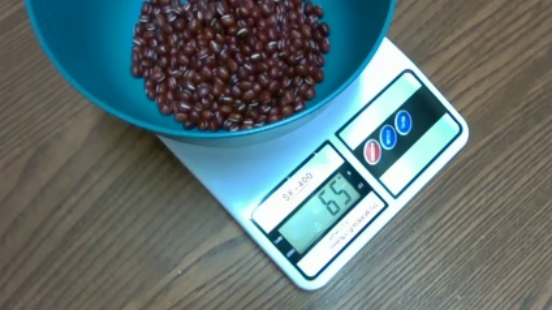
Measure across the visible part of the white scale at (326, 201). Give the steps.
True size: about 15.2 cm
Opposite edges: (236, 219), (410, 60)
Apparent size = sqrt((410 - 236)^2 + (219 - 60)^2) = 236 px
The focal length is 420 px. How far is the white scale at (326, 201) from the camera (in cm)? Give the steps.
Depth = focal length * true size / apparent size = 420 * 15.2 / 236 = 27.1 cm
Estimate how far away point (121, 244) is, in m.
0.261
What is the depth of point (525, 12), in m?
0.314
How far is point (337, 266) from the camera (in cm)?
25.4
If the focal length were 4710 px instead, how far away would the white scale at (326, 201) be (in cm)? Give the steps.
Depth = focal length * true size / apparent size = 4710 * 15.2 / 236 = 303.4 cm
